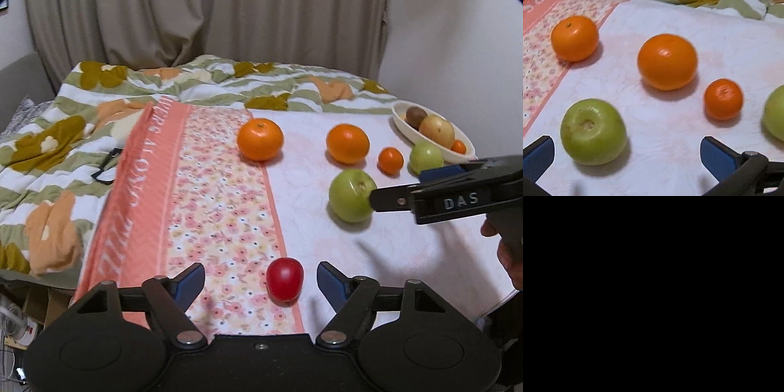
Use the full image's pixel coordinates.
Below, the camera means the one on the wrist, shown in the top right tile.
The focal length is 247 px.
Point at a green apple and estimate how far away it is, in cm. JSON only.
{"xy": [592, 131], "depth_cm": 17.4}
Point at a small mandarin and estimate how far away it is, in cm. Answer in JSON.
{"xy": [722, 98], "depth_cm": 19.8}
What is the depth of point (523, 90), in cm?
27.0
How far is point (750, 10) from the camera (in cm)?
59.3
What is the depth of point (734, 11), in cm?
56.8
